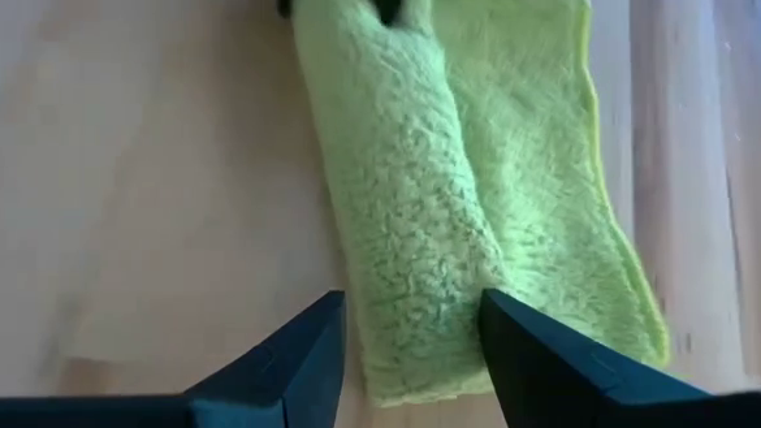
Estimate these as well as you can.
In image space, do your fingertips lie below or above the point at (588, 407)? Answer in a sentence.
In the image, the fingertips are above the point at (588, 407).
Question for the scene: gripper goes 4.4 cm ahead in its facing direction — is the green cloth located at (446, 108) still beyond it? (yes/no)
no
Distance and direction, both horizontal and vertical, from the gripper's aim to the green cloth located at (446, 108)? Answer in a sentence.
The alignment correction needed for the green cloth located at (446, 108) in the gripper's frame is 1.1 cm right and 4.7 cm up.
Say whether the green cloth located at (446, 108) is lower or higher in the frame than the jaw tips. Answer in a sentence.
The green cloth located at (446, 108) is higher in the frame.
